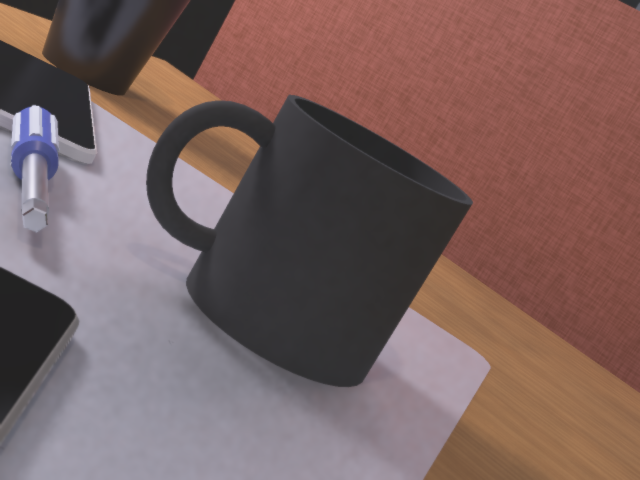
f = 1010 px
Q: Would the screwdriver @ (x=34, y=162) be more than 60 centimeters from the camera in this shot?
A: No
Q: Tell me: the mug @ (x=310, y=236) or the surface at (x=49, y=334), which is nearer the camera?
A: The surface at (x=49, y=334)
Q: The screwdriver @ (x=34, y=162) from the surface at (x=63, y=342), distance? (in centimetres)
A: 13.0 centimeters
Q: Which is farther away in this picture, the surface at (x=331, y=286) or the surface at (x=389, y=351)?
A: The surface at (x=389, y=351)
Q: Does the camera see the surface at (x=14, y=408) at a greater distance than the surface at (x=296, y=113)?
A: No
Q: Please report the distance between the lens and the surface at (x=63, y=342). (in centimetres)
A: 28.2 centimeters
Q: how far away is the mug @ (x=310, y=236) from the surface at (x=287, y=392)
(in centimetres)
A: 5.6 centimeters
Q: the depth at the surface at (x=287, y=392)? (in centimetres)
A: 35.6 centimeters
